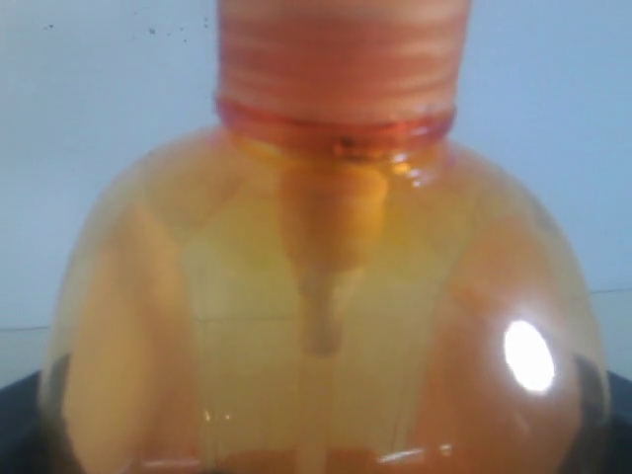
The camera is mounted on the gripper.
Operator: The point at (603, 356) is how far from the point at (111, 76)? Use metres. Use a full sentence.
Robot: The point at (603, 356) lies at a distance from the point at (111, 76) of about 0.461m.
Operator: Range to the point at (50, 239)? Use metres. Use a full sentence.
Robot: The camera is separated from the point at (50, 239) by 0.458m.
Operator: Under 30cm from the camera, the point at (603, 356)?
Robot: no
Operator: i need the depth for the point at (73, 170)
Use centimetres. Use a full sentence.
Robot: Along the camera's viewing axis, the point at (73, 170) is 42.1cm out.
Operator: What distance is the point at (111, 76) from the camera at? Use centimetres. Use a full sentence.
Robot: In this image, the depth of the point at (111, 76) is roughly 37.9cm.
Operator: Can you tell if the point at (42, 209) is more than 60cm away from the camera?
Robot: no
